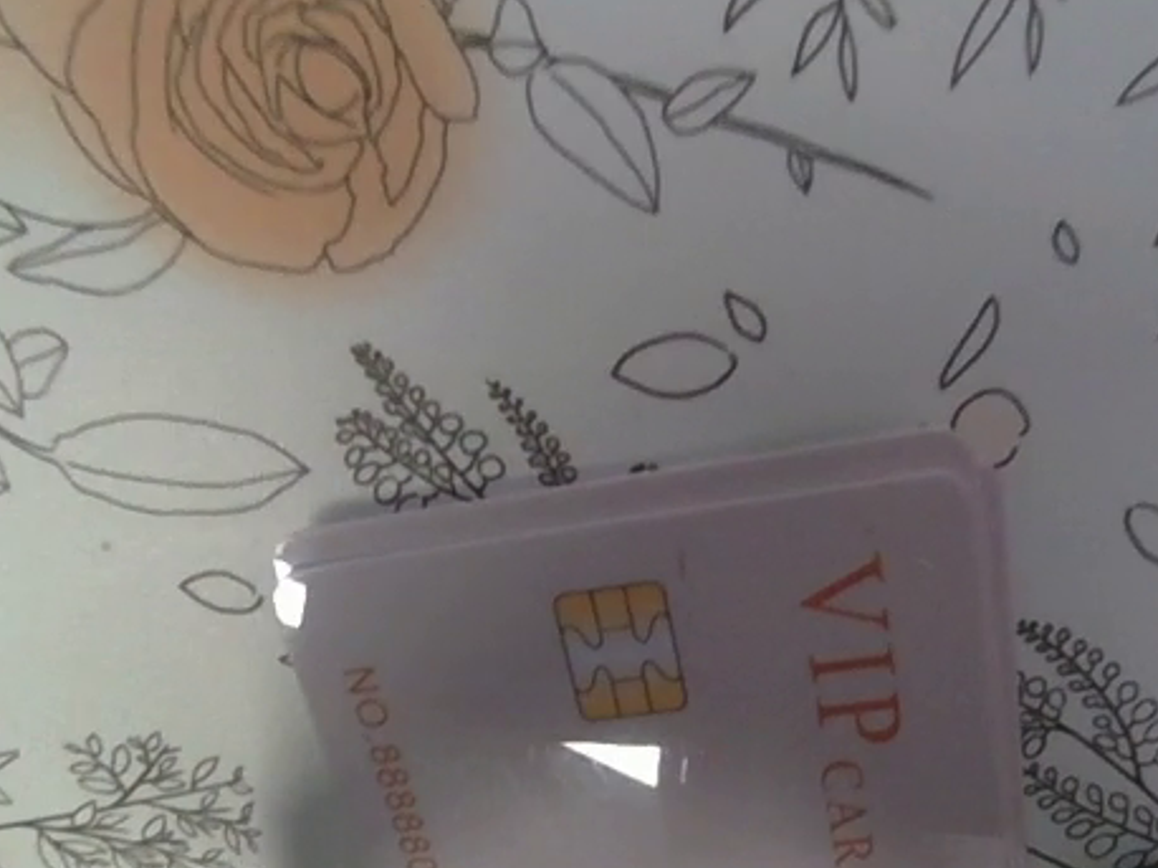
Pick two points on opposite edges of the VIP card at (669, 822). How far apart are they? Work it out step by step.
Real size: about 5.9 cm
Edge pixels: (357, 857), (1020, 783)
Apparent size = sqrt((1020 - 357)^2 + (857 - 783)^2) = 667 px
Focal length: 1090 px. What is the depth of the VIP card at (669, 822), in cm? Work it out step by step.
Depth = focal length * real size / apparent size = 1090 * 5.9 / 667 = 9.6 cm
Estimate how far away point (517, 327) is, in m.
0.08
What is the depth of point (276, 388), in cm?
8.2
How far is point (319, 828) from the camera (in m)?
0.10
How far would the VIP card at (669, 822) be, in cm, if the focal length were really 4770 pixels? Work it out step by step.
Depth = focal length * real size / apparent size = 4770 * 5.9 / 667 = 42.2 cm
